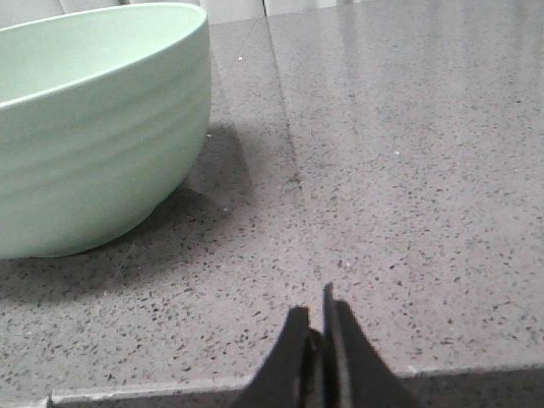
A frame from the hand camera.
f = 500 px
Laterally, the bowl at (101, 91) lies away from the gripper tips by 0.085 m to the left.
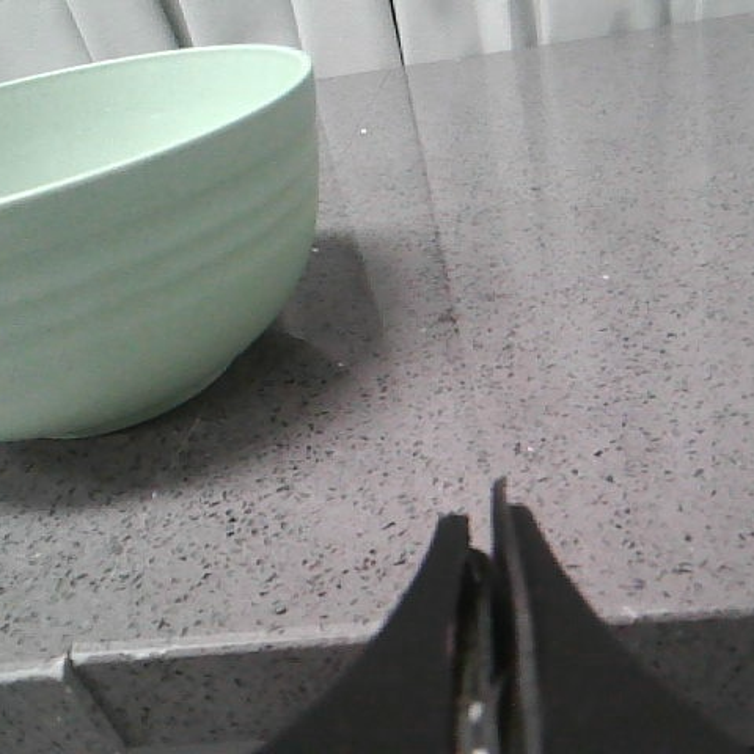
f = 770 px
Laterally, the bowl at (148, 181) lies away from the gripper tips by 0.085 m to the left.
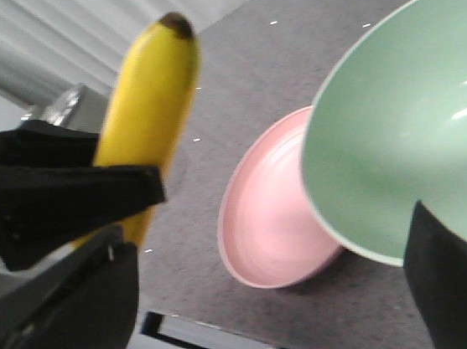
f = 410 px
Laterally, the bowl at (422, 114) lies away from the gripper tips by 0.123 m to the right.
